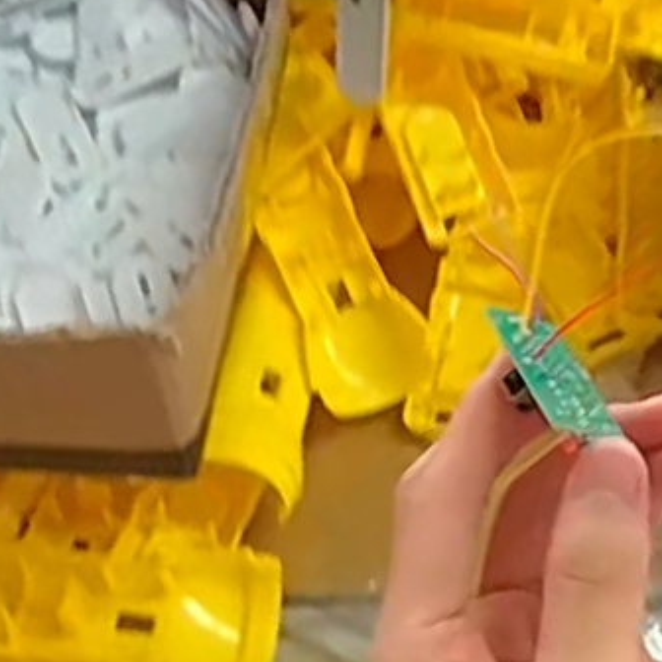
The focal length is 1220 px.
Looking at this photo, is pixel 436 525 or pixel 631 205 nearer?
pixel 436 525

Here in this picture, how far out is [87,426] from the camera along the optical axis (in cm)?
36.8

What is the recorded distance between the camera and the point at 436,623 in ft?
0.843

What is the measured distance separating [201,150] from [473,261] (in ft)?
0.504

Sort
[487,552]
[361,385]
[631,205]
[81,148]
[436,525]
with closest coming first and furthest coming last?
[436,525]
[487,552]
[81,148]
[361,385]
[631,205]

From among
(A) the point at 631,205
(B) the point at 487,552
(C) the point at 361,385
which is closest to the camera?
(B) the point at 487,552

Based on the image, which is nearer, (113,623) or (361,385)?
(113,623)

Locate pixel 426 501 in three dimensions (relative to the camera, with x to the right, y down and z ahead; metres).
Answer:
(0.021, 0.037, 0.267)

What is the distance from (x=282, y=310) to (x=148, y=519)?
0.336ft

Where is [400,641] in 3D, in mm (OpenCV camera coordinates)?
(15, 65, 256)

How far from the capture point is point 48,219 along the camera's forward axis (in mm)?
414

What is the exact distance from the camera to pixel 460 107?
53.9 centimetres

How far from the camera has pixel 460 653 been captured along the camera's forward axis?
0.255m

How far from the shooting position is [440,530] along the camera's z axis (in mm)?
265

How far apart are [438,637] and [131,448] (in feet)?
0.481

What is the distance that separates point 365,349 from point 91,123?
148 mm

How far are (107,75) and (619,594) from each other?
28.4cm

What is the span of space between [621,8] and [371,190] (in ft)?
0.476

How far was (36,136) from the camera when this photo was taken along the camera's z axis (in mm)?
434

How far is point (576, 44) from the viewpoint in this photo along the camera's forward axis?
0.523m

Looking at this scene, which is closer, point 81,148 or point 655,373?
point 81,148

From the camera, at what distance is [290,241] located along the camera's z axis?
1.725 ft

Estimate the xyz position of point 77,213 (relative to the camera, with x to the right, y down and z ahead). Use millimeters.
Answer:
(-85, -39, 416)
